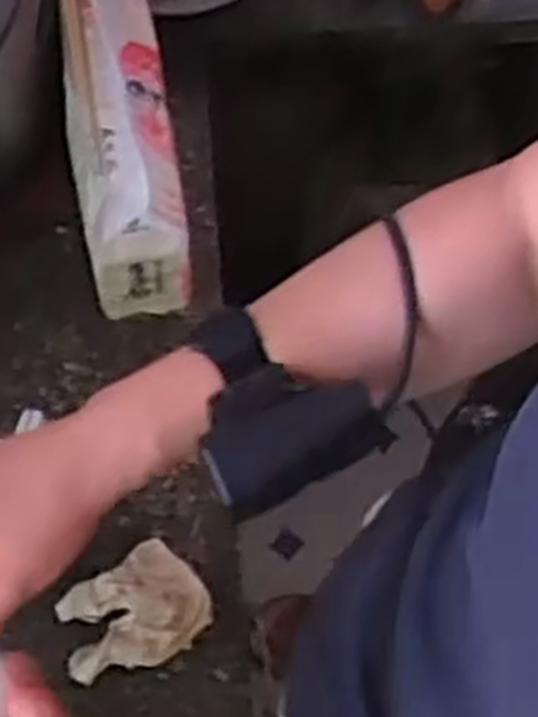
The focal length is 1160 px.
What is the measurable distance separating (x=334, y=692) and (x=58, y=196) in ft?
1.47

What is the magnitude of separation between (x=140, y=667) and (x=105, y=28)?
450 millimetres

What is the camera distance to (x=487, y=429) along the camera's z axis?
0.55 metres

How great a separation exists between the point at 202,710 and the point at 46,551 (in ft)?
1.02

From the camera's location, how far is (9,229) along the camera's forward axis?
84.2 centimetres

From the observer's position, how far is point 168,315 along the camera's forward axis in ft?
2.71

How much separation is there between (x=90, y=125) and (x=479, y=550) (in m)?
0.45

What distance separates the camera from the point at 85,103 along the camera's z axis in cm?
75.3

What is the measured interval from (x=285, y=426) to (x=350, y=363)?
46mm

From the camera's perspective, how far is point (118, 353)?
0.82 metres

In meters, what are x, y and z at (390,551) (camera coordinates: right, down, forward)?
(0.058, 0.094, 0.567)

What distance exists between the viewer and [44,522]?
0.45 m

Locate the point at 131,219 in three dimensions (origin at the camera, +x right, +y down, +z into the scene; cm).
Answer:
(-8.4, -8.4, 70.1)

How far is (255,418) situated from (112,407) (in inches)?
2.46

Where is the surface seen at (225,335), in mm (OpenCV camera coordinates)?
(-18, -9, 479)

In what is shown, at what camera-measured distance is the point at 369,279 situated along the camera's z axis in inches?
19.08

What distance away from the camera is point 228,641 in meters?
0.73

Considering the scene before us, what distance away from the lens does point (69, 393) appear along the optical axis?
80.5 centimetres
